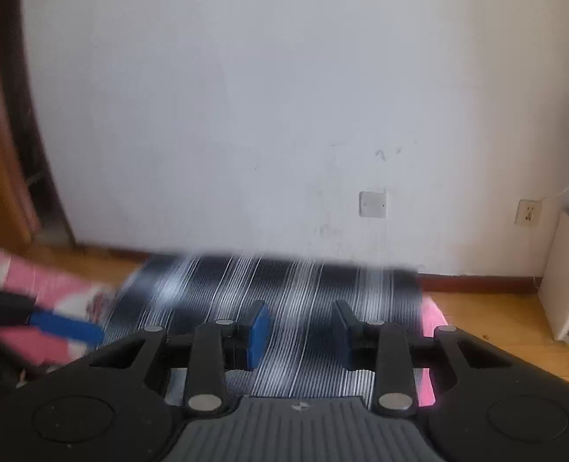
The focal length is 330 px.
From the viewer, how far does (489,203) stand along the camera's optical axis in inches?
29.03

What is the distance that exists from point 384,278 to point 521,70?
0.71m

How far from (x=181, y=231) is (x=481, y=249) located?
1.02m

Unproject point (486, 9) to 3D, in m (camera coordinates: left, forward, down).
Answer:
(-0.453, 0.517, -0.511)

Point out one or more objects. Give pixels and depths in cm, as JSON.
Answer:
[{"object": "wall", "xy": [304, 84], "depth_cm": 78.4}]

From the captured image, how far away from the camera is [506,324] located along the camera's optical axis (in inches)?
29.79

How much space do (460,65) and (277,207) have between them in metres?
0.65

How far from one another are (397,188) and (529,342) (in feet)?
1.91

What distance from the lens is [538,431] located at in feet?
0.12

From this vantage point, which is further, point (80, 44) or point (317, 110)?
point (80, 44)

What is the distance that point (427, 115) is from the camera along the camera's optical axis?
0.70 m

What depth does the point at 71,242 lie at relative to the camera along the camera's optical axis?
5.244 feet

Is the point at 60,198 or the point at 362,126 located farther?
the point at 60,198

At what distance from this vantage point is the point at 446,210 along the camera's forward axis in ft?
2.61

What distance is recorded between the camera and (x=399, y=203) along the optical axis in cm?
84.0

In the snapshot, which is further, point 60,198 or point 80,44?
point 60,198

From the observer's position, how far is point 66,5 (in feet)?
2.92

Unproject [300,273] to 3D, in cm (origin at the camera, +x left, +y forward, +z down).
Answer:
(-1.1, 23.1, 3.0)
